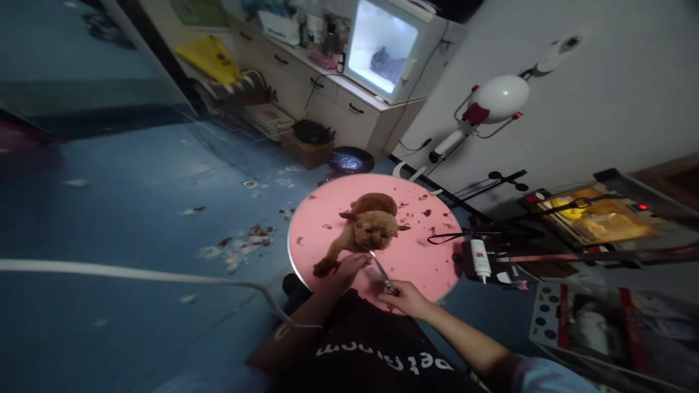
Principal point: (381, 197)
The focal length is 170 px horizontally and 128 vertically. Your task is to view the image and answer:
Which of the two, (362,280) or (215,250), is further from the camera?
(215,250)

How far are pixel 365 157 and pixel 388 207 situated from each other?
747mm

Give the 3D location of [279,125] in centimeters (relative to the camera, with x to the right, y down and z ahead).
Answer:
(-86.6, -80.7, 146.4)

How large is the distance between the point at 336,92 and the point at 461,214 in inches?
72.21

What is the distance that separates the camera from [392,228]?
17.46 inches

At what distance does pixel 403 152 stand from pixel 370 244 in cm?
167.6

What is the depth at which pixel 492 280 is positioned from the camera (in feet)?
1.876

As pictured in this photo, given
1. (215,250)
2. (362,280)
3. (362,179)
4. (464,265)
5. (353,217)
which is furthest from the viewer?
(215,250)

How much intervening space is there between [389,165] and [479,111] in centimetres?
115.2

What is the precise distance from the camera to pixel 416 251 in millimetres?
669

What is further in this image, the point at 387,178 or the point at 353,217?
the point at 387,178

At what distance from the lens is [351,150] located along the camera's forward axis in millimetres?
1280

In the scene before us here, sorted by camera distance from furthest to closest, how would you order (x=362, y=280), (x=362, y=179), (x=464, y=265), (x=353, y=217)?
(x=362, y=179) → (x=464, y=265) → (x=362, y=280) → (x=353, y=217)

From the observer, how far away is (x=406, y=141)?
176.0 centimetres

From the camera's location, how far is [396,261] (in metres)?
0.623

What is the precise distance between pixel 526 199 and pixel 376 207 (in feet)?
3.988

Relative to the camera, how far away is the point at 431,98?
139.1 cm

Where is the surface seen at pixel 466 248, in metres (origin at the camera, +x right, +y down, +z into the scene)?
(0.318, 0.251, 0.642)

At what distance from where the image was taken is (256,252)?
127.5 cm

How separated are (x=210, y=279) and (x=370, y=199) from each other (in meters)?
1.441

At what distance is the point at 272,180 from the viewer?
154.4 cm

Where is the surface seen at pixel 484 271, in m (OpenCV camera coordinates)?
(0.337, 0.319, 0.567)

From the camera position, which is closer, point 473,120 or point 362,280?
point 362,280
